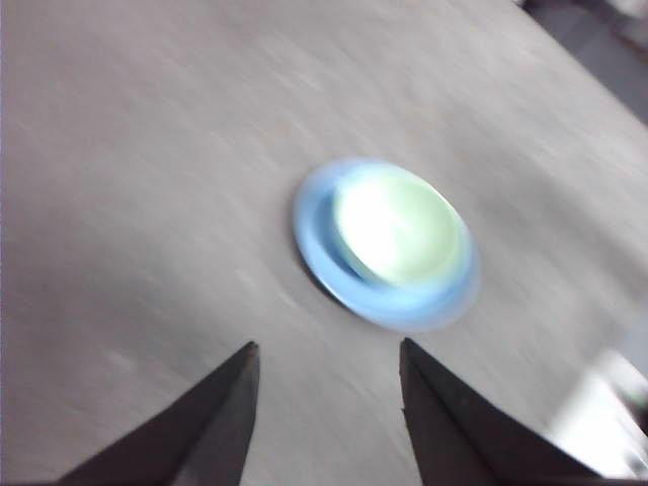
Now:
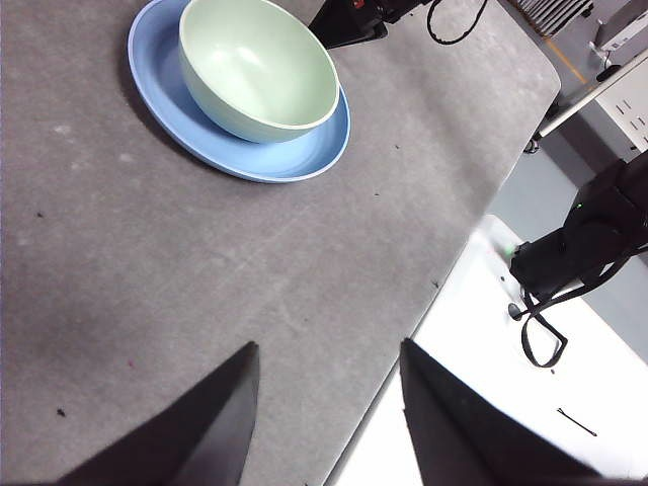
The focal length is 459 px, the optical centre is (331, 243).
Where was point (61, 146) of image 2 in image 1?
[244, 290]
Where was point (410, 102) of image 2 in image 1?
[535, 238]
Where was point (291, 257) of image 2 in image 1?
hidden
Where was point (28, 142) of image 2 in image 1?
[224, 288]
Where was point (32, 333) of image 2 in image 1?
hidden
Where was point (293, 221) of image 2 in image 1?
hidden
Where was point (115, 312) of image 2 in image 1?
[268, 428]
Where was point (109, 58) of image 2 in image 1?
[283, 217]
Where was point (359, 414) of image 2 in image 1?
out of view
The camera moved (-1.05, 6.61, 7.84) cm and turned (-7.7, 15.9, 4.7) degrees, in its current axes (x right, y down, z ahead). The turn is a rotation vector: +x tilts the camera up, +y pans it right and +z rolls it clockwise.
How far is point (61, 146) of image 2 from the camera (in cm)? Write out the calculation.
Same point in image 1: (244, 290)
Lens distortion: small
With the camera's turn undone = (244, 290) rotated by (7.7, -15.9, -4.7) degrees = (104, 243)
Shift in y = 243 - 146 = 97 px
Pixels from centre = 243 - 243 = 0 px
Depth = (focal length × move down - pixels from centre × move ahead) / shift = (459 × 6.61 - 0 × 7.84) / 97 = (3033.99 - 0) / 97 = 3033.99 / 97 = 31.3 cm
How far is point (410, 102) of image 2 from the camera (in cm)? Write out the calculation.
Same point in image 1: (535, 238)
Lens distortion: small
With the camera's turn undone = (535, 238) rotated by (7.7, -15.9, -4.7) degrees = (394, 168)
Shift in y = 168 - 102 = 66 px
Pixels from centre = 168 - 243 = -75 px
Depth = (focal length × move down - pixels from centre × move ahead) / shift = (459 × 6.61 - (-75) × 7.84) / 66 = (3033.99 - (-588)) / 66 = 3621.99 / 66 = 54.9 cm
